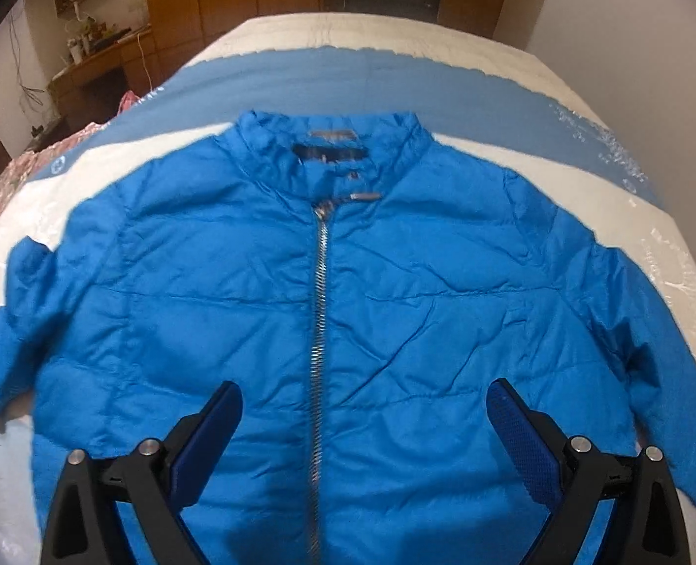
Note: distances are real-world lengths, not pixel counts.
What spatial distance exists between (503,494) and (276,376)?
14.3cm

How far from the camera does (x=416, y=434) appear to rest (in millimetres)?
140

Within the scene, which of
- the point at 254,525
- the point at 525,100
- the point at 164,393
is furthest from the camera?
the point at 525,100

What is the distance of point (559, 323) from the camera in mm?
176

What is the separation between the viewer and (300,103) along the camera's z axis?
326 mm

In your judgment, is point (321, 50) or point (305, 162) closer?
point (305, 162)

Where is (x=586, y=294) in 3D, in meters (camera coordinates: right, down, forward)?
(0.188, 0.008, 0.184)

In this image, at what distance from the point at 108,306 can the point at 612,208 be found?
570mm

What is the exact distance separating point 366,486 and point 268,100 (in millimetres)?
410

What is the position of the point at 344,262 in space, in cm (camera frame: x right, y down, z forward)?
(-0.2, -1.3, 19.5)

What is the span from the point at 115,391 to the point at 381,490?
169 millimetres

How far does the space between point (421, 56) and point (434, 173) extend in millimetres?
435

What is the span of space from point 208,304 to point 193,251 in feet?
0.148

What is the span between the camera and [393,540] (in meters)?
0.106

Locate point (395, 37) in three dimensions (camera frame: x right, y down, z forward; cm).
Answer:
(10.1, -58.3, 53.2)

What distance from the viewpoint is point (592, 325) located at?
0.560ft

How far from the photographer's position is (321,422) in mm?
144

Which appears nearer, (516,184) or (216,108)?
(516,184)

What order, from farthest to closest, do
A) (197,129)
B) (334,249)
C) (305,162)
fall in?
(197,129) > (305,162) > (334,249)

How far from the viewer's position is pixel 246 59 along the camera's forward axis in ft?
1.372

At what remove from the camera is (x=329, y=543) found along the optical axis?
4.14 inches

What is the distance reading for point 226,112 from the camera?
315 millimetres

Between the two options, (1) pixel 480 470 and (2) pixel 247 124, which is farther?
(2) pixel 247 124
